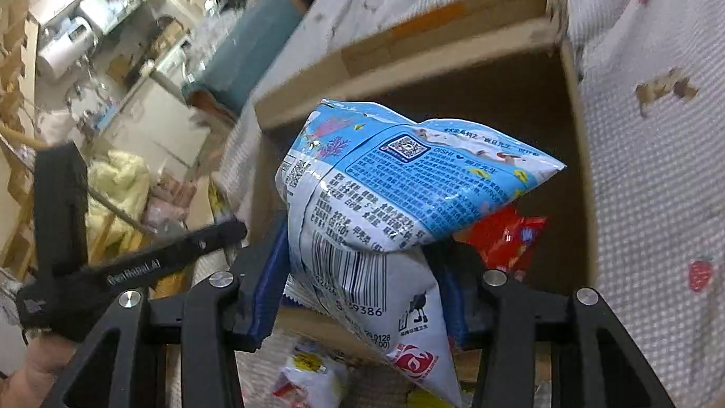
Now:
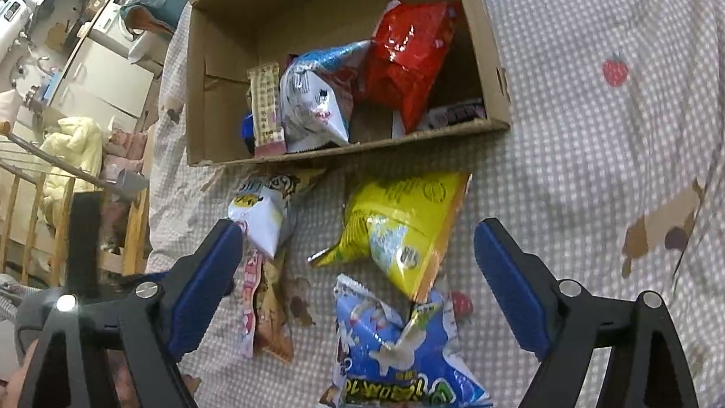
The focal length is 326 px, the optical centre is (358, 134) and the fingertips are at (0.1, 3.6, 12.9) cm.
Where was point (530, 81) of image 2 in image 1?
[618, 280]
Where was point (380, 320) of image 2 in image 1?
out of view
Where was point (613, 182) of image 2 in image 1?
[668, 397]
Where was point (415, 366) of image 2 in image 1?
out of view
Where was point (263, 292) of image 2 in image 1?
out of view
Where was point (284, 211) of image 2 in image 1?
[346, 384]
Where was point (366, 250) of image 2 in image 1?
out of view
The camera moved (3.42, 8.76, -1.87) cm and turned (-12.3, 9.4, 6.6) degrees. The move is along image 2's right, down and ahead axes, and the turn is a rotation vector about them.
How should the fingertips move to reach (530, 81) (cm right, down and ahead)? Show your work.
Match in image 1: (618, 280)
Lens distortion: too large to triangulate
Depth by eye ~ 22.4 cm
Right of the camera ~ 13.3 cm
Down from the camera ~ -4.1 cm
Offset = (right, down, depth) - fingertips = (13.3, -4.1, 22.4) - (0.1, 3.6, 12.9) = (13.2, -7.7, 9.5) cm
Would closing now pinch that exact spot? no
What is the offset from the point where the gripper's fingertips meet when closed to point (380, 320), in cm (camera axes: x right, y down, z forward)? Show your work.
Match in image 1: out of view, so can't triangulate
Depth by eye ~ 16.2 cm
Right of the camera ~ 1.2 cm
Down from the camera ~ 10.5 cm
Offset = (right, down, depth) - fingertips = (1.2, 10.5, 16.2) - (0.1, 3.6, 12.9) = (1.1, 6.9, 3.3) cm
Would closing now pinch that exact spot? no
